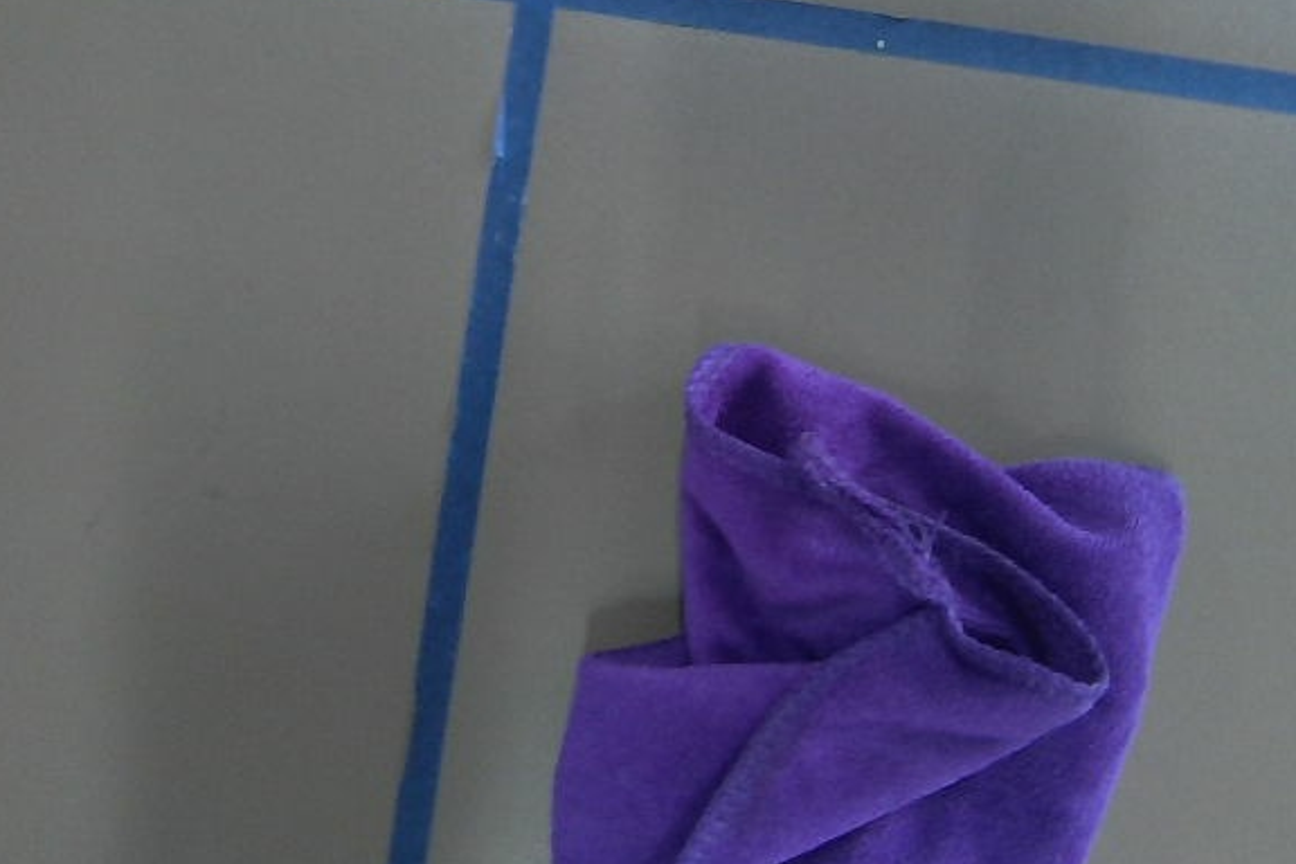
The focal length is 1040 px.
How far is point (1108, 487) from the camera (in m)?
0.249
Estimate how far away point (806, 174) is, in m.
0.264
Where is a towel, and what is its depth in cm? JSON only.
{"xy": [869, 752], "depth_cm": 23.3}
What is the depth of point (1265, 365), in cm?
26.6
